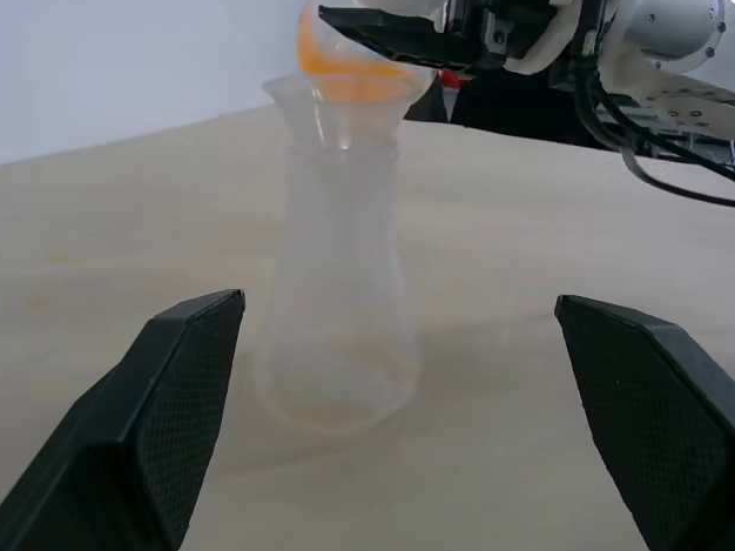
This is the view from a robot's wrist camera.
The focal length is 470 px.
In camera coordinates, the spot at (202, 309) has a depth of 8 cm.
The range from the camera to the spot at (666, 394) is 7 cm.
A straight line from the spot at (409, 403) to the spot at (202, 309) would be 17 cm long.
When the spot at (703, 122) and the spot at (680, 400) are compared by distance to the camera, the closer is the spot at (680, 400).
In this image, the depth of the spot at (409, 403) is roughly 24 cm.
